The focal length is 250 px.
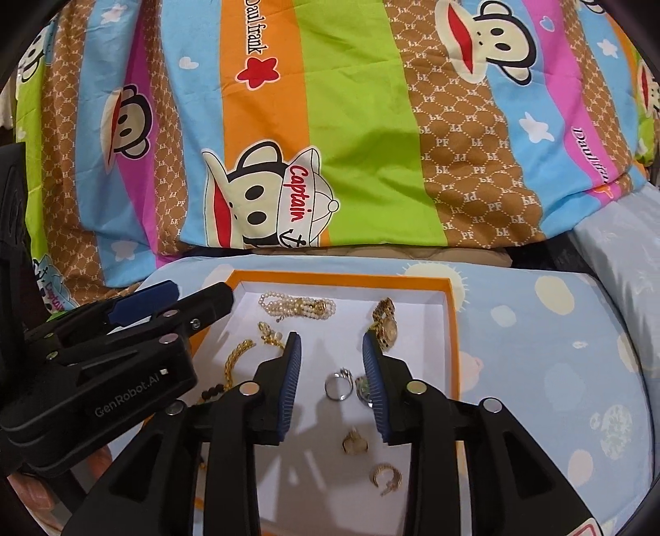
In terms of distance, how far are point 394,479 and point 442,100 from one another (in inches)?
16.57

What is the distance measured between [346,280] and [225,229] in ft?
0.811

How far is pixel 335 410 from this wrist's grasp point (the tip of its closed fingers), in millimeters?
65

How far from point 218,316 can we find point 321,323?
0.110 meters

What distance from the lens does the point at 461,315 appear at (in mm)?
198

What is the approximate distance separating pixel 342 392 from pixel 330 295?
0.302 ft

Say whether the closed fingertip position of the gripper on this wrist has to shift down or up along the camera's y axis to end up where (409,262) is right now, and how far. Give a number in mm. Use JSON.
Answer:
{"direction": "up", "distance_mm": 52}

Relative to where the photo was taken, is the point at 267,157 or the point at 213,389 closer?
the point at 213,389

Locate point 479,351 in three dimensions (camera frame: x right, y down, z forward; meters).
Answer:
(0.115, 0.057, 0.170)

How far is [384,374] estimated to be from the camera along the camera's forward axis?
0.088m

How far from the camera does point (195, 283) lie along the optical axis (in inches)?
11.71

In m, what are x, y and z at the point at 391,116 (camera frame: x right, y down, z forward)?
(0.079, -0.214, 0.282)

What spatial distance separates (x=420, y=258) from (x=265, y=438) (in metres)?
0.298

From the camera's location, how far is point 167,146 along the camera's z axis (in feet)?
1.300

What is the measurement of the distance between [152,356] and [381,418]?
77 millimetres

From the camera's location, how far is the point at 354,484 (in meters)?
0.120

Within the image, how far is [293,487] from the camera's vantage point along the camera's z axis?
12.2cm

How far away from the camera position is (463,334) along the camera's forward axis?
0.185 meters

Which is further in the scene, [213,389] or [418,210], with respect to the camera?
[418,210]

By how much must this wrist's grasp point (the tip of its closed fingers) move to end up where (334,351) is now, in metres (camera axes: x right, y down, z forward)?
(0.001, 0.023, 0.070)

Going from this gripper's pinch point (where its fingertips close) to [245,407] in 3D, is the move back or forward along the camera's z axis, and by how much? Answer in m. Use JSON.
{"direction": "back", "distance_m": 0.061}

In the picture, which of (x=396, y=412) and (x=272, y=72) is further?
(x=272, y=72)

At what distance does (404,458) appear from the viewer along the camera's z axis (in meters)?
0.127

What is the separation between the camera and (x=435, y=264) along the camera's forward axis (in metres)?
0.242

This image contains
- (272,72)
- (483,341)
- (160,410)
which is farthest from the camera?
(272,72)

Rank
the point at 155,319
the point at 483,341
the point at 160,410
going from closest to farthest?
the point at 160,410
the point at 155,319
the point at 483,341

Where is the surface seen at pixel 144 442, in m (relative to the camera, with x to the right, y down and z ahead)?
(-0.054, 0.048, 0.047)
